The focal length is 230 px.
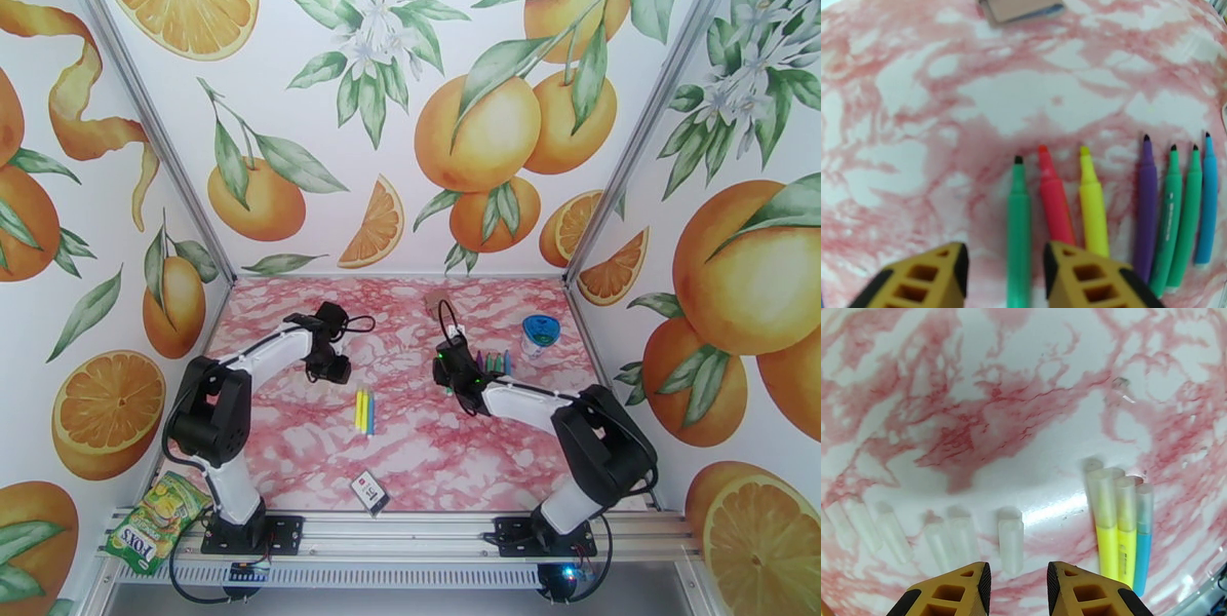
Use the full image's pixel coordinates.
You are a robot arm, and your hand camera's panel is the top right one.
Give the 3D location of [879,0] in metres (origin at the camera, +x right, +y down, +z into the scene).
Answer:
(-0.212, -0.226, 0.221)

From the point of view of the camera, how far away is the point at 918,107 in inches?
6.65

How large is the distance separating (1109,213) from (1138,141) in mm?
61

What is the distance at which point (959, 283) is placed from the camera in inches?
2.91

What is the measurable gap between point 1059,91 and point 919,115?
0.372 feet

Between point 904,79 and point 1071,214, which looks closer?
point 1071,214

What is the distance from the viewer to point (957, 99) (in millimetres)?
171

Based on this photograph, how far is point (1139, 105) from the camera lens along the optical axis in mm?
170

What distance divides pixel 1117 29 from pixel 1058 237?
20.6 centimetres

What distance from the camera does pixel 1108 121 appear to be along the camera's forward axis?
166mm

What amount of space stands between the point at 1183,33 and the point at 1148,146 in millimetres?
194

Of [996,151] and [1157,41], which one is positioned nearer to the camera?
[996,151]

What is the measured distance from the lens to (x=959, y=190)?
0.152 m

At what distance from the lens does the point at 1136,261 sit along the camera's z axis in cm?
13.0

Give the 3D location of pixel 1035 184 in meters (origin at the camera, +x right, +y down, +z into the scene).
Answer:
(0.007, 0.020, 0.153)

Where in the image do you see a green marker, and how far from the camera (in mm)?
(1018, 241), 132 mm

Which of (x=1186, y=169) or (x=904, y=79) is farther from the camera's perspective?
(x=904, y=79)

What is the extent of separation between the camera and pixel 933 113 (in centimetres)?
16.8
